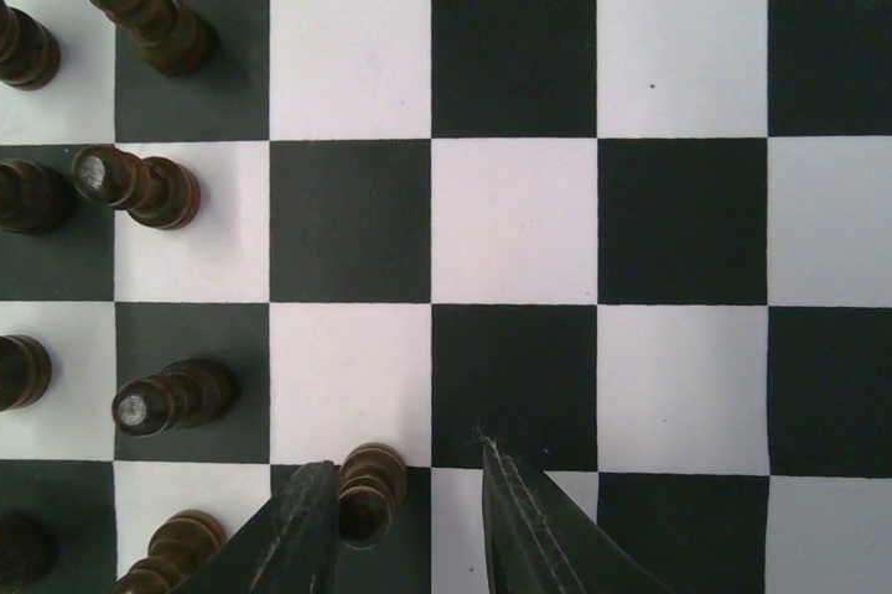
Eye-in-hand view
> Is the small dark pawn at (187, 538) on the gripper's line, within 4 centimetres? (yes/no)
No.
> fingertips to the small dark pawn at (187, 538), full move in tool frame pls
Left by 5.1 centimetres; down by 2.4 centimetres; forward by 0.9 centimetres.
